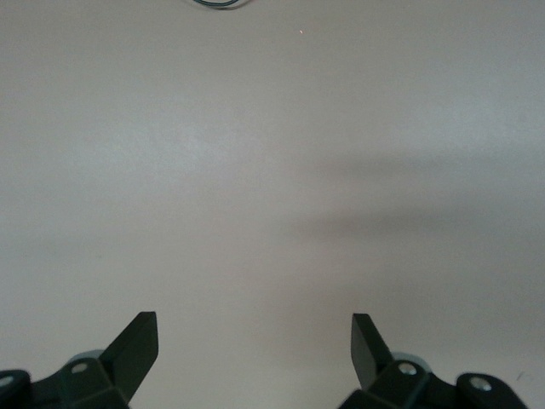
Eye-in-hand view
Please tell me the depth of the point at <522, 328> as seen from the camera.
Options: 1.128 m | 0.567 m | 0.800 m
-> 0.567 m
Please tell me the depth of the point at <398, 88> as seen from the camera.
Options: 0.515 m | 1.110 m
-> 0.515 m
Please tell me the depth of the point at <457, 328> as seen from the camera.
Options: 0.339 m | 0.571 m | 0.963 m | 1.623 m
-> 0.571 m
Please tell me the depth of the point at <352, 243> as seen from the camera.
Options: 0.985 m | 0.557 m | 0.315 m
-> 0.557 m
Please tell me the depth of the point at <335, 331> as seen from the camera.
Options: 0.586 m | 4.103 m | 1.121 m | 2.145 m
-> 0.586 m
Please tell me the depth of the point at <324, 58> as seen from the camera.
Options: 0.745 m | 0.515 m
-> 0.515 m
